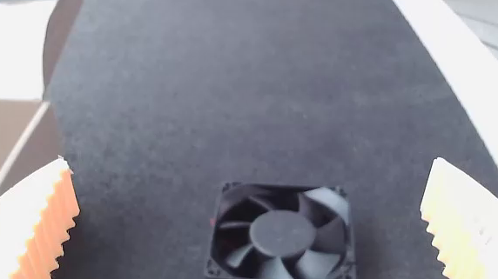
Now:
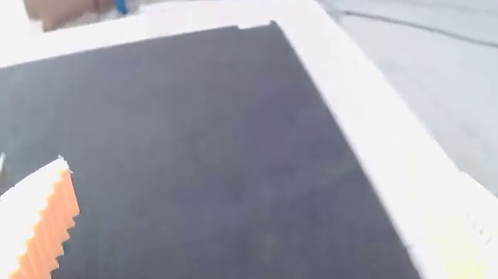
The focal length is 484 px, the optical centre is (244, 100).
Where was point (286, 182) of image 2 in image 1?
[377, 95]
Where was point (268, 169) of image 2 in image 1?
[360, 82]
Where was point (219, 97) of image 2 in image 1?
[313, 20]
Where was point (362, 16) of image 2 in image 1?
hidden
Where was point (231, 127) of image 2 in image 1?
[323, 43]
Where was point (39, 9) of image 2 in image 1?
out of view
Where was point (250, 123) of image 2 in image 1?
[343, 43]
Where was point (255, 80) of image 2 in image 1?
[351, 12]
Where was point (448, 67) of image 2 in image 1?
out of view
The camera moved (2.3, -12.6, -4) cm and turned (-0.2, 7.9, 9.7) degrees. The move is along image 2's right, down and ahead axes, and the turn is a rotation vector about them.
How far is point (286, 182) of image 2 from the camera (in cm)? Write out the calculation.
Match in image 1: (377, 95)
Lens distortion: too large to triangulate
Depth ≈ 57.7 cm
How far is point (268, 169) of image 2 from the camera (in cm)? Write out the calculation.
Match in image 1: (360, 82)
Lens distortion: small
Without the rotation = (360, 82) rotated by (0.2, -7.9, -9.7) degrees = (287, 67)
Disparity in y = 67 - 169 = -102 px
Pixels from centre = 67 - 100 = -33 px
Depth = (focal length * move down - pixels from centre * move ahead) / disparity = (484 * (-12.6) - (-33) * (-4)) / (-102) = (-6098.4 - 132) / (-102) = -6230.4 / (-102) = 61.1 cm
